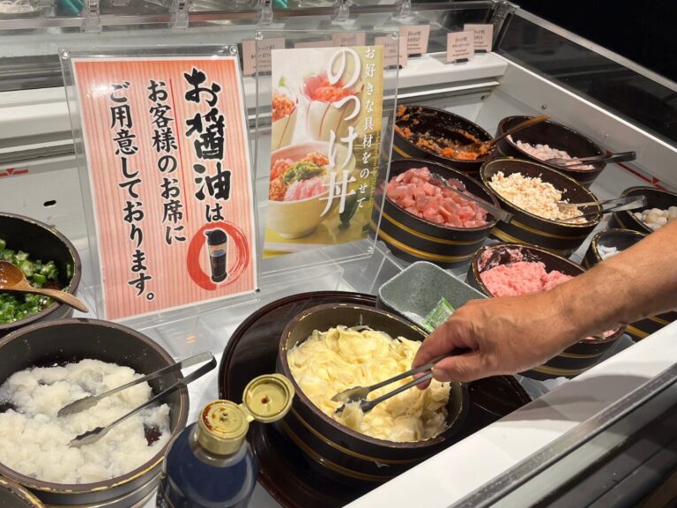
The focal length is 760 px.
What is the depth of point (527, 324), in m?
0.700
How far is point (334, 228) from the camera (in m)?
0.963
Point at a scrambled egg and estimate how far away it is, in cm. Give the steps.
Location: (368, 368)
Edge pixels: (298, 345), (444, 424)
Span in pixels = √((444 - 298)² + (424 - 345)²) = 166 px
Real span ≈ 18.0 cm
Distance from the camera = focal length × real span / span in pixels = 760 × 18.0 / 166 = 82.4 cm
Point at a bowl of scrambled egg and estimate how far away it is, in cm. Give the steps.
Location: (354, 363)
Edge pixels: (295, 317), (420, 461)
Span in pixels = √((420 - 295)² + (461 - 317)²) = 191 px
Real span ≈ 20.1 cm
Distance from the camera = focal length × real span / span in pixels = 760 × 20.1 / 191 = 80.0 cm
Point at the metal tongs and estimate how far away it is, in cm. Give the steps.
Location: (150, 401)
Edge pixels: (70, 441), (213, 358)
Span in pixels = √((213 - 70)² + (441 - 358)²) = 165 px
Real span ≈ 15.9 cm
Distance from the camera = focal length × real span / span in pixels = 760 × 15.9 / 165 = 73.2 cm
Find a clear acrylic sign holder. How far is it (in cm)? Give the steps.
Location: (162, 322)
Edge pixels: (114, 50), (171, 352)
Span in pixels = √((171 - 114)² + (352 - 50)²) = 307 px
Real span ≈ 34.2 cm
Distance from the camera = focal length × real span / span in pixels = 760 × 34.2 / 307 = 84.7 cm
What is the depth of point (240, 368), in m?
0.840
